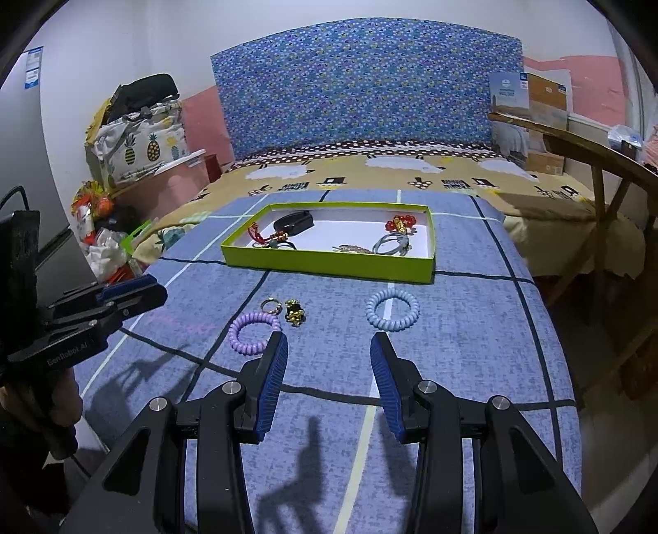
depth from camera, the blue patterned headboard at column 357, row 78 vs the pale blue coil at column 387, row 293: farther
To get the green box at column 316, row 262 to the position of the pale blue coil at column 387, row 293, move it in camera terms 7.5 cm right, 3.5 cm down and 3.8 cm back.
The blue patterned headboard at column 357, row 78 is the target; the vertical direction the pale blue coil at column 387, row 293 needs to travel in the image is up.
